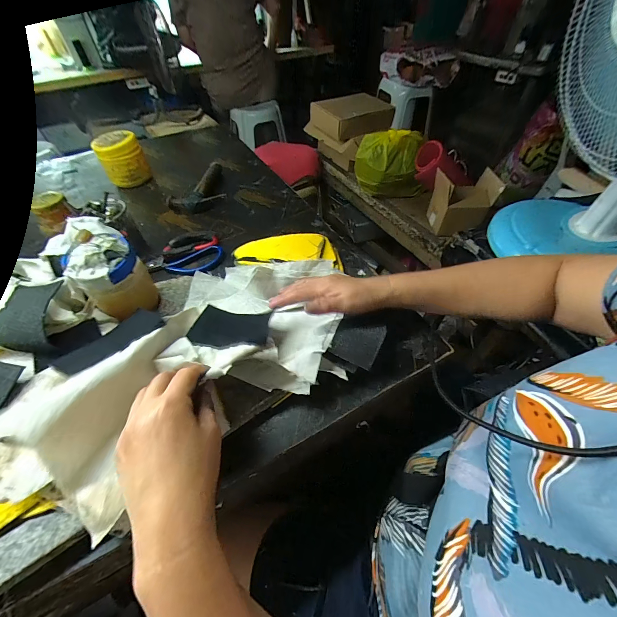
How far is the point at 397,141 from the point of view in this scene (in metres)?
0.95

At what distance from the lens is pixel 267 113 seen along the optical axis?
5.344 ft

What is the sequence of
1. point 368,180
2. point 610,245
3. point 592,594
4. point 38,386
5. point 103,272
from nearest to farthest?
point 592,594 < point 38,386 < point 103,272 < point 610,245 < point 368,180

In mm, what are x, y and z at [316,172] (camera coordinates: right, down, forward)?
(42, -668, 1421)

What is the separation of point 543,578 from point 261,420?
0.817ft

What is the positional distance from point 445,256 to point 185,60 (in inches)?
72.75

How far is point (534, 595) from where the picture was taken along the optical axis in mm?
148

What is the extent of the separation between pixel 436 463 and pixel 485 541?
6.60 inches

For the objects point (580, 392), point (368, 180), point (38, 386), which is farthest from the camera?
point (368, 180)

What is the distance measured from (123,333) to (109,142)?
21.94 inches

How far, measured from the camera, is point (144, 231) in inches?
22.50

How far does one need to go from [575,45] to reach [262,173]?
59.1 centimetres

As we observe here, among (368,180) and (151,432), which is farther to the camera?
(368,180)

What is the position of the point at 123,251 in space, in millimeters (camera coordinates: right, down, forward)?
(-225, -69, 351)

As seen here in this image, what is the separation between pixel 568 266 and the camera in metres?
0.31

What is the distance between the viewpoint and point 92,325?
345mm

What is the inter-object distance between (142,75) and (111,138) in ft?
4.33

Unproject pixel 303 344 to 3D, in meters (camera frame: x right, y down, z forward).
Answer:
(-0.006, 0.042, 0.335)

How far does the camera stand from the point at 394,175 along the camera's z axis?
38.59 inches

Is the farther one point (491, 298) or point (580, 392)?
point (491, 298)

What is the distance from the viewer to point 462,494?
0.24m

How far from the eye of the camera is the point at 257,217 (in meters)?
0.61
